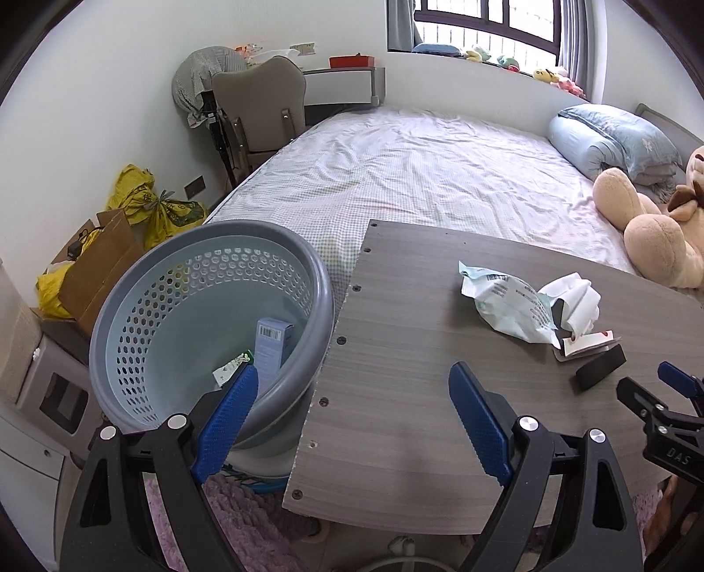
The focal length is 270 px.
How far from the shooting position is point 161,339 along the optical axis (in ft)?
0.978

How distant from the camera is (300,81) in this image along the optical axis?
820mm

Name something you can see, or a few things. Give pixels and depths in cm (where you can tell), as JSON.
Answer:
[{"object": "crumpled light-blue wrapper", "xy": [506, 304], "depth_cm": 20.2}, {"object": "blue box", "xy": [272, 343], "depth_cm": 35.4}, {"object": "wooden table", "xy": [396, 374], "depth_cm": 19.7}, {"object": "grey-rimmed perforated basket", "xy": [132, 317], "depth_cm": 24.8}, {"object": "paper scrap", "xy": [231, 370]}, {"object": "black band", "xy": [601, 372]}]

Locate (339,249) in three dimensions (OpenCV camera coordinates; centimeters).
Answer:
(-2.2, -8.4, 44.3)

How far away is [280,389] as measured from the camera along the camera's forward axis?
0.166m

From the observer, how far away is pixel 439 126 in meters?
1.009

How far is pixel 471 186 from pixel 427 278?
1.567ft

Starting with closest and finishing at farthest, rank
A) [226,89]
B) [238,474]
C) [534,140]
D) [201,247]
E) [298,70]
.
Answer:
[201,247], [238,474], [298,70], [226,89], [534,140]

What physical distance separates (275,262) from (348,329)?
14.1cm

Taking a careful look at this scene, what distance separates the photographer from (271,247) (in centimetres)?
29.8

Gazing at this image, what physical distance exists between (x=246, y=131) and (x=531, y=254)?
1.325 metres

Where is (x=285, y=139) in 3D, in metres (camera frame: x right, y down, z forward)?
(-0.320, -0.755, 1.085)

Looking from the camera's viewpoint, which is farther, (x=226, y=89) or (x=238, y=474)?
(x=226, y=89)

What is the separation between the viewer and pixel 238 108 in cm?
94.7

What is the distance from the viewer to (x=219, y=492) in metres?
0.256

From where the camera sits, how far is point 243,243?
12.18 inches

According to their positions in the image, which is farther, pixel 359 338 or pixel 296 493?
pixel 359 338

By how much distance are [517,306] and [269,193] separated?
1.849 ft
